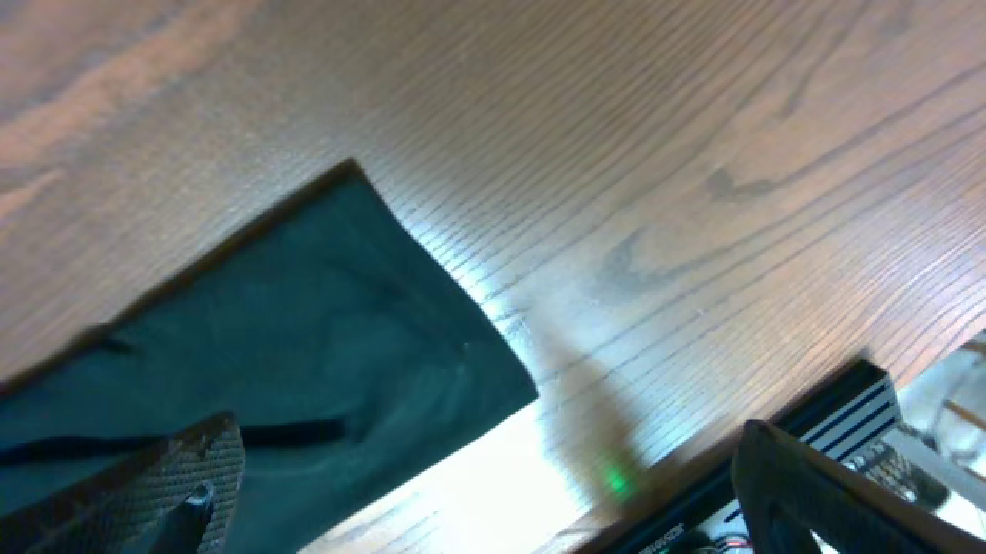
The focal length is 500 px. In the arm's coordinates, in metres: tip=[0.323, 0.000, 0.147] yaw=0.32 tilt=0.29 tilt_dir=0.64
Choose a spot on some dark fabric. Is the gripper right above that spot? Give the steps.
Dark fabric: at (324, 328)
Where the gripper would land: (399, 242)
Gap right in the image ≈ -0.039 m
Gap up in the image ≈ -0.042 m
Image right, in the arm's axes = (cos(yaw), sin(yaw)) = (cos(0.32), sin(0.32)) = (0.949, 0.315)
Image up, in the arm's axes = (-sin(yaw), cos(yaw)) = (-0.315, 0.949)
Move = gap right × image right + gap up × image up = -0.039 × (0.949, 0.315) + (-0.042) × (-0.315, 0.949) = (-0.024, -0.052) m
Target = tip + move = (0.323, 0.000) + (-0.024, -0.052) = (0.299, -0.052) m
Length of the move = √((-0.024)² + (-0.052)²) = 0.057 m
Lined up (within 0.02 m)? 0.057 ≥ 0.02, so no
